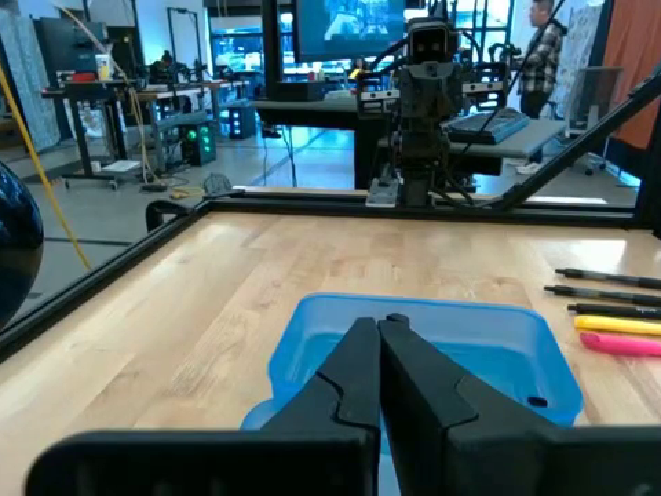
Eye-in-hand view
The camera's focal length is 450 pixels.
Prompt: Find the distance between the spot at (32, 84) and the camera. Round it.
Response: 437 cm

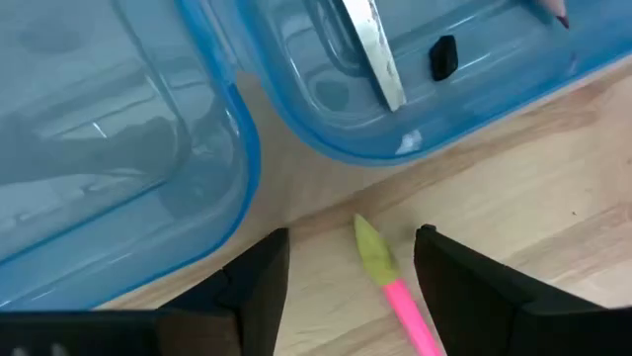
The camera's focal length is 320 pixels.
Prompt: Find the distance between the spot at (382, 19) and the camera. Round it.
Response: 9 cm

